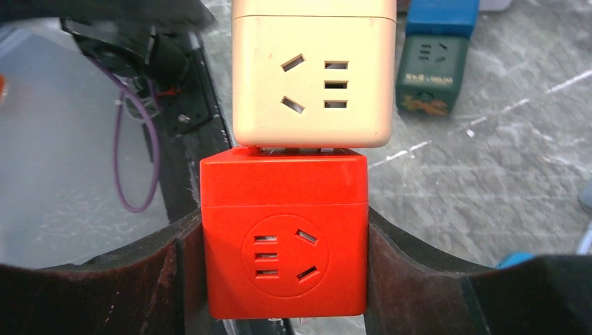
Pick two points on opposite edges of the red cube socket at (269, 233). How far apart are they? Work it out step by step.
Actual size ≈ 5.6 cm
Opposite edges: (204, 233), (367, 233)
Apparent size = 367 − 204 = 163 px
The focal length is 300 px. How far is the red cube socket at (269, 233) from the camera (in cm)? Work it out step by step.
Depth = focal length × actual size ÷ apparent size = 300 × 5.6 ÷ 163 = 10.3 cm
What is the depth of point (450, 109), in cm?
29.8
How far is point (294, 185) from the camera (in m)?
0.102
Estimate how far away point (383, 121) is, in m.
0.102
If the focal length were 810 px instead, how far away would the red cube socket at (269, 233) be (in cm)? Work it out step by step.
Depth = focal length × actual size ÷ apparent size = 810 × 5.6 ÷ 163 = 27.8 cm
